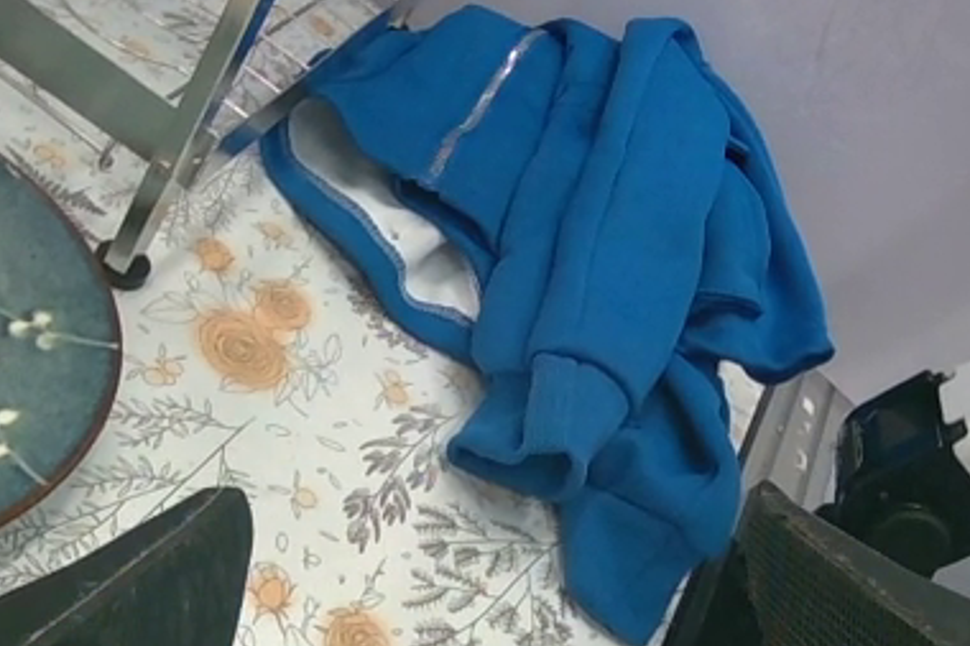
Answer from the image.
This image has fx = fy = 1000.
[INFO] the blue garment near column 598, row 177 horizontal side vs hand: Right.
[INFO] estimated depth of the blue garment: 56 cm.
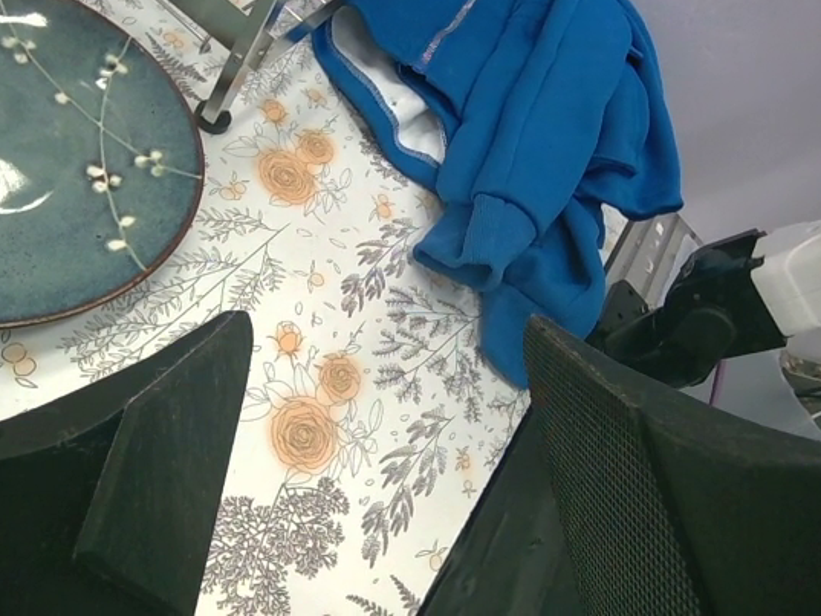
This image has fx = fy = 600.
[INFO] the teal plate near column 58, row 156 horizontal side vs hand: Left.
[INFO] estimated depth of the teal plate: 31 cm.
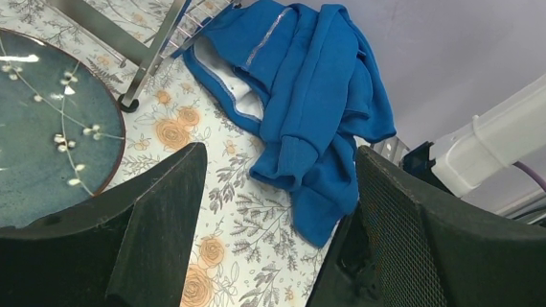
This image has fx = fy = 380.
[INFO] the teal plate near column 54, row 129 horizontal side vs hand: Left.
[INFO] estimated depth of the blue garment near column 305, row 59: 58 cm.
